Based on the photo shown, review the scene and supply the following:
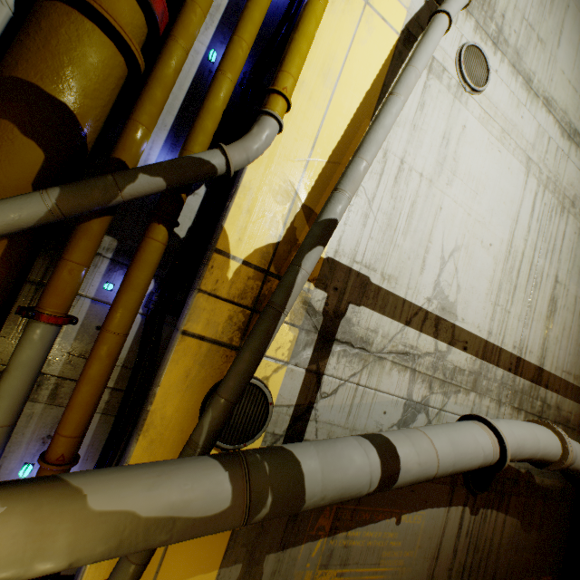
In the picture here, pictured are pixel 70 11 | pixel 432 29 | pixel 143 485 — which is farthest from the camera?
pixel 432 29

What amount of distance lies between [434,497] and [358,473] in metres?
3.27

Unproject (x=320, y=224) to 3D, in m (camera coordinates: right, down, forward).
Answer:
(0.33, -0.72, 3.17)

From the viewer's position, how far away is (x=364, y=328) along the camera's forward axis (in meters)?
4.03

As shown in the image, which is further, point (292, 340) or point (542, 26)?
point (542, 26)

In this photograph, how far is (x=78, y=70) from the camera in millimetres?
2451

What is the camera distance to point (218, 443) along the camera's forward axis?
3.10m

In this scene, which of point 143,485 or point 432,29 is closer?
point 143,485

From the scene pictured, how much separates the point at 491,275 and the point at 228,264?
188 inches

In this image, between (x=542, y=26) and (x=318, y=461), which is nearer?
(x=318, y=461)

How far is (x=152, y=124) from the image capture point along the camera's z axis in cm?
298

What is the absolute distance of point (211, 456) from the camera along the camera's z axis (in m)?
2.23

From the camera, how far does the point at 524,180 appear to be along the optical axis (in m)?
5.66

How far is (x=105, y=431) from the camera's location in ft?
10.2

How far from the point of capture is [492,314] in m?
5.25

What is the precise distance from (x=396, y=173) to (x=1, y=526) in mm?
5081

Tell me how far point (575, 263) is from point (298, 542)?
7.90 meters

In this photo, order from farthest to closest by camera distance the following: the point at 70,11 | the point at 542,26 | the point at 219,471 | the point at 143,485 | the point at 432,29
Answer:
1. the point at 542,26
2. the point at 432,29
3. the point at 70,11
4. the point at 219,471
5. the point at 143,485

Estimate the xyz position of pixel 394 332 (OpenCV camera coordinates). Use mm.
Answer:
(1538, 619, 4262)

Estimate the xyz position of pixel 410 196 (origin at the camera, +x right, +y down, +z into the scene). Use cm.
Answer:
(183, -142, 439)

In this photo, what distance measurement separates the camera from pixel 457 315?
485 centimetres

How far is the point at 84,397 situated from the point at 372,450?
106 inches

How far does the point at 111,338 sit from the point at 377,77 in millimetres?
4740
